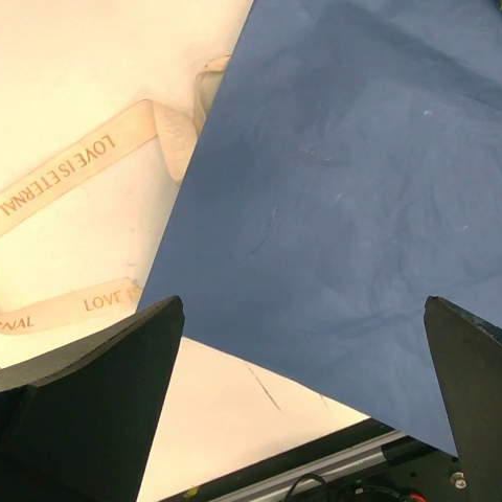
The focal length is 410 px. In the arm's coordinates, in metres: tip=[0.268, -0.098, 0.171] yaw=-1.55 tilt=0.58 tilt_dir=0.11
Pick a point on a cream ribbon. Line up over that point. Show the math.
Cream ribbon: pixel (147, 120)
Going straight down, the gripper lands at: (315, 228)
Error right in the image ≈ -0.116 m
Error up in the image ≈ 0.075 m
Image right, in the arm's axes = (cos(yaw), sin(yaw)) = (cos(-1.55), sin(-1.55)) = (0.021, -1.000)
Image up, in the arm's axes = (-sin(yaw), cos(yaw)) = (1.000, 0.021)
Move = error right · image right + error up · image up = -0.116 · (0.021, -1.000) + 0.075 · (1.000, 0.021) = (0.073, 0.118) m
Goal = tip + move = (0.268, -0.098) + (0.073, 0.118) = (0.341, 0.020) m
Length of the move = √(0.073² + 0.118²) = 0.139 m
Lined up before moving (within 0.02 m)? 0.139 ≥ 0.02, so no
